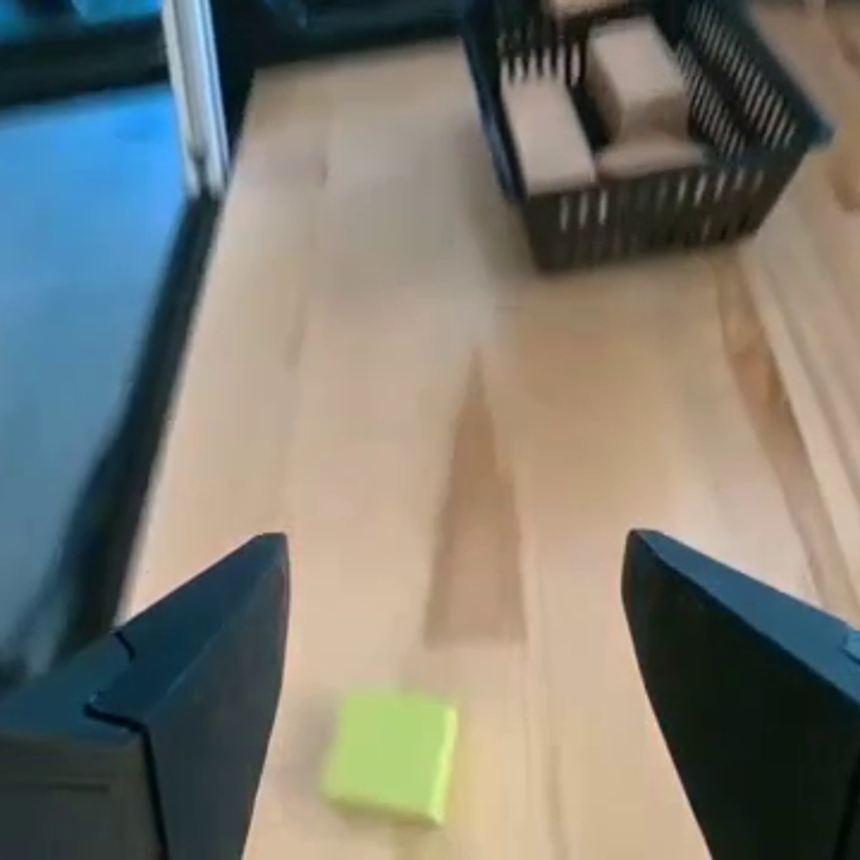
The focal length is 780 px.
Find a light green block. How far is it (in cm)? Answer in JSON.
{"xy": [395, 732], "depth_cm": 21.2}
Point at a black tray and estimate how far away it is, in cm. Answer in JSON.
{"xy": [667, 211], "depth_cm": 28.4}
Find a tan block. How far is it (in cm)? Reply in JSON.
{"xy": [555, 156], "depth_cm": 33.6}
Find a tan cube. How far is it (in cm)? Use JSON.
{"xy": [634, 82], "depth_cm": 33.1}
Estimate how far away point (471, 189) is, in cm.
36.2
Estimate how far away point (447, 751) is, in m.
0.210
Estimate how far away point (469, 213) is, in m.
0.352
